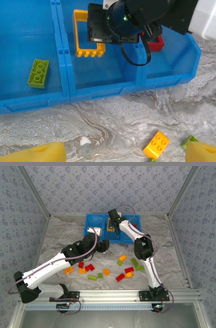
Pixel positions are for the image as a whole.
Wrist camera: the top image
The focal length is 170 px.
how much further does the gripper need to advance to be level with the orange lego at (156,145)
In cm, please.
20.8 centimetres more.
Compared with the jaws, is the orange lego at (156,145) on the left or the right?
Looks like right.
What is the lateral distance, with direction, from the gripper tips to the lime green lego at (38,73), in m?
0.194 metres to the left, approximately.
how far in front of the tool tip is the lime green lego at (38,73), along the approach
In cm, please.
Close to 29.0 centimetres.
